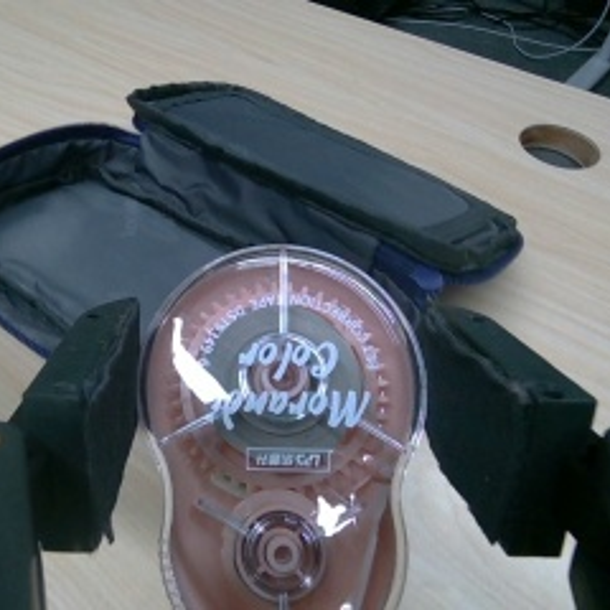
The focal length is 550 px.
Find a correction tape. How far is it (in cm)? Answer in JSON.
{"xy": [285, 374], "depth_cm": 8.8}
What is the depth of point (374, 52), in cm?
43.6
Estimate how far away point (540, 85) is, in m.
0.408
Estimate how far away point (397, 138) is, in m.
0.358
